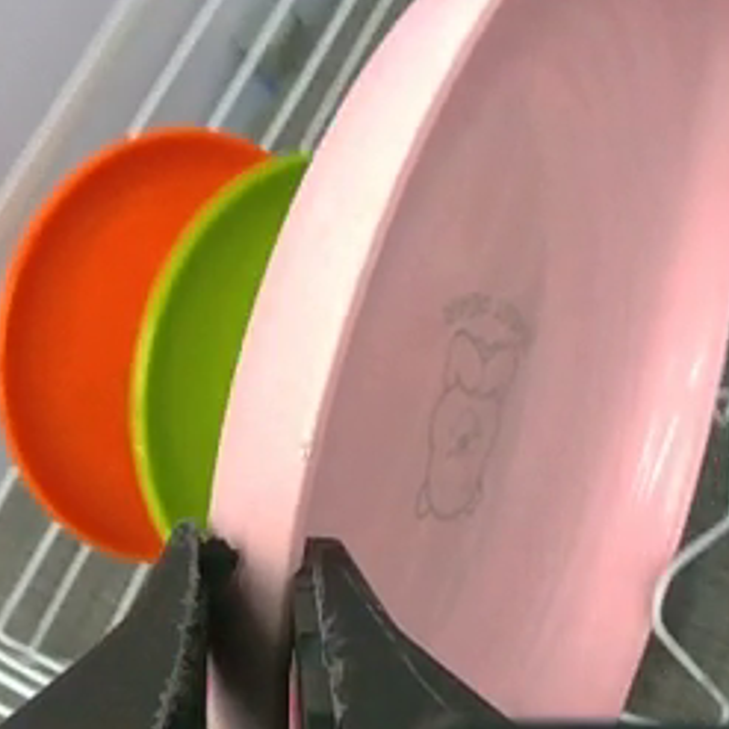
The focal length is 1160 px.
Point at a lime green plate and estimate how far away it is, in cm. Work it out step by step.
Location: (208, 284)
Edge pixels: (148, 510), (245, 173)
Size in the image = √((245 − 148)² + (510 − 173)²) = 351 px
Actual size ≈ 10.2 cm
Depth = focal length × actual size ÷ size in the image = 1160 × 10.2 ÷ 351 = 33.7 cm
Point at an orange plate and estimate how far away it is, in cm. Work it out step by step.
Location: (95, 246)
Edge pixels: (54, 517), (157, 132)
Size in the image = √((157 − 54)² + (517 − 132)²) = 399 px
Actual size ≈ 13.0 cm
Depth = focal length × actual size ÷ size in the image = 1160 × 13.0 ÷ 399 = 37.8 cm
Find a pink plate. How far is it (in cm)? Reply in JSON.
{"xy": [488, 334], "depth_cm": 20.9}
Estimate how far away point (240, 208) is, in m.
0.341
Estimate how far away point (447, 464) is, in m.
0.207
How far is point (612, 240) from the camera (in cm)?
23.9
